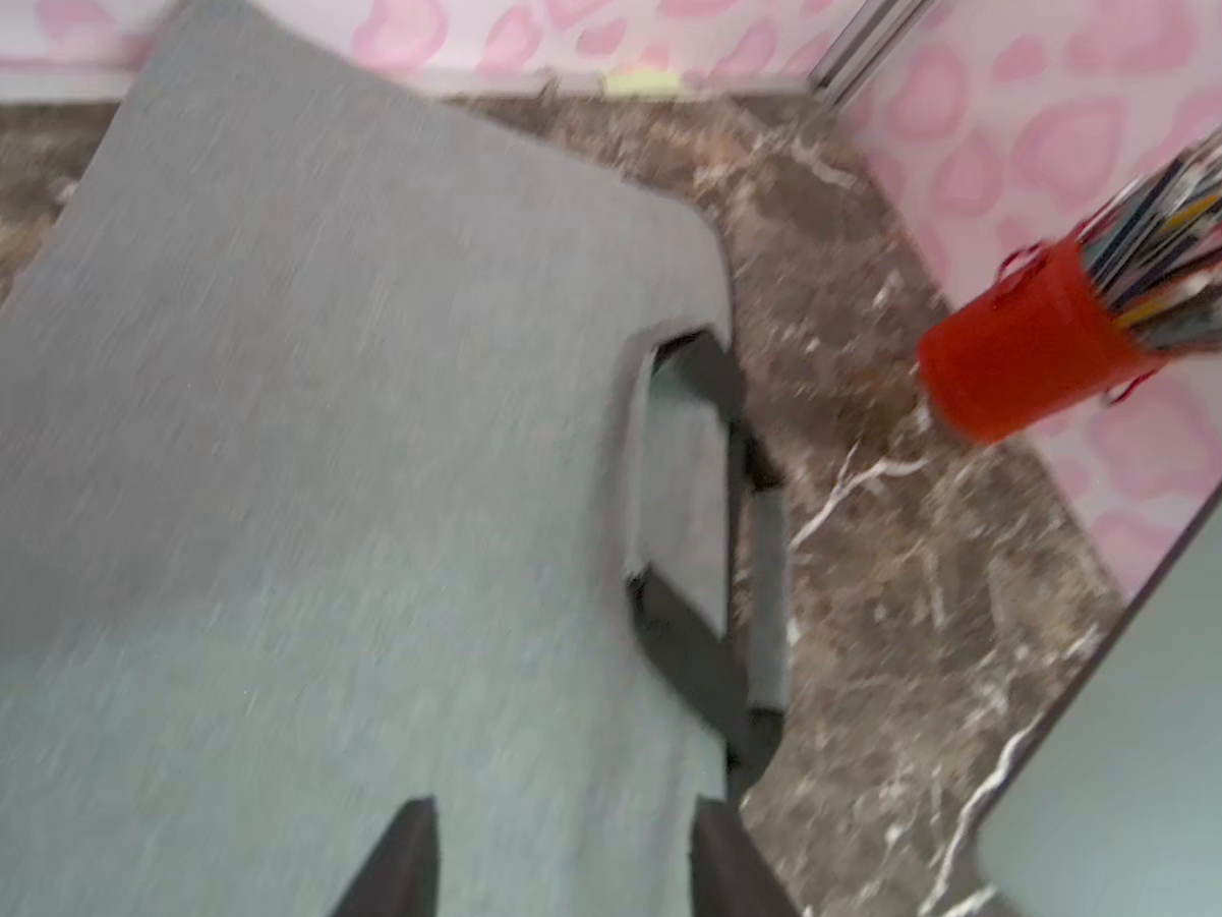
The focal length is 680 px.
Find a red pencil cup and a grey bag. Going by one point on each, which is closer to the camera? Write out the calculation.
Red pencil cup: at (1030, 348), depth ≈ 42.4 cm
Grey bag: at (284, 552), depth ≈ 24.8 cm
Compare the depths: 24.8 < 42.4
Closer: grey bag
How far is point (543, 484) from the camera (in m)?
0.301
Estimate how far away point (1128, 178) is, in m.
0.483
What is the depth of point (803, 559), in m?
0.381
